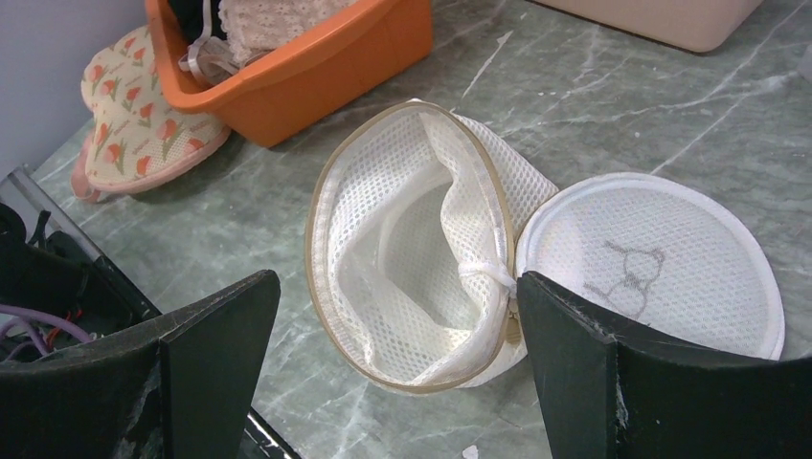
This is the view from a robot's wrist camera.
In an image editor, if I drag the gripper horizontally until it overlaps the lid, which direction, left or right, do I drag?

right

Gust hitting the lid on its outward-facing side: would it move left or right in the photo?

left

